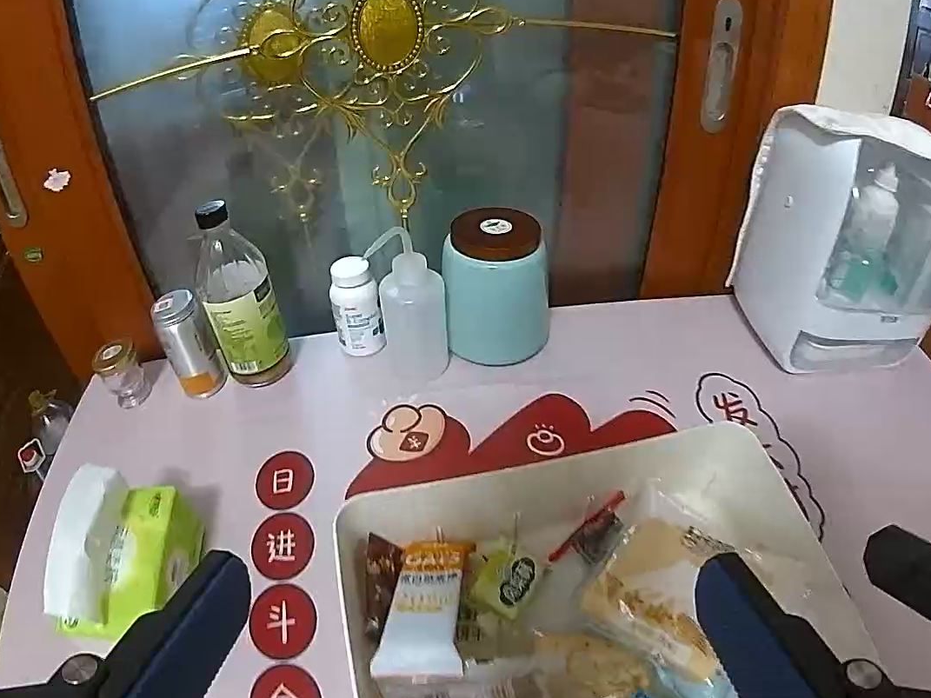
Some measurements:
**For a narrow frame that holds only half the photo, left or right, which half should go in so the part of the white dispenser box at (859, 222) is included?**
right

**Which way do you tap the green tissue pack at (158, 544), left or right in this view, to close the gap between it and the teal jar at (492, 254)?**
right

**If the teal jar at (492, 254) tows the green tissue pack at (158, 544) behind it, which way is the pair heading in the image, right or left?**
right

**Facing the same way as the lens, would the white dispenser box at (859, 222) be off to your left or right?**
right

